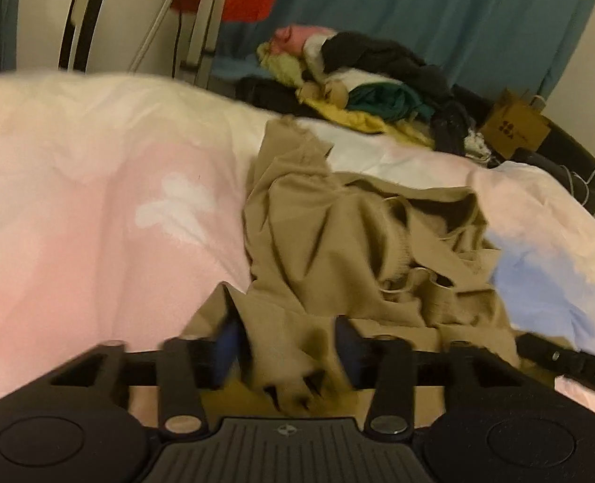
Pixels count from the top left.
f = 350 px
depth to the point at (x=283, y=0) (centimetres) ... 114.0
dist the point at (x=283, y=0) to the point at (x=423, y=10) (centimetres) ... 61.0
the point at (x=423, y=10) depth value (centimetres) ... 120.2
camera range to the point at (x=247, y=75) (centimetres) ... 108.6
